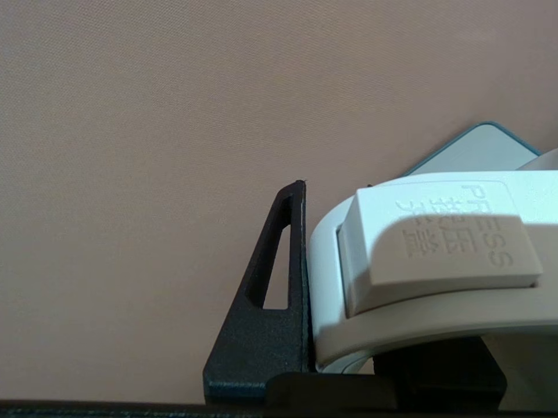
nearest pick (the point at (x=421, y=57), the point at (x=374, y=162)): the point at (x=421, y=57)
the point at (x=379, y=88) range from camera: 12.4 inches
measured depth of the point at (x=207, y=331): 17.2 inches
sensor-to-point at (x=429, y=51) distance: 12.1 inches
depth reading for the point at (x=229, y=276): 15.5 inches
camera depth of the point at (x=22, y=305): 13.5 inches
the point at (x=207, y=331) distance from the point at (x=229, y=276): 3.5 inches
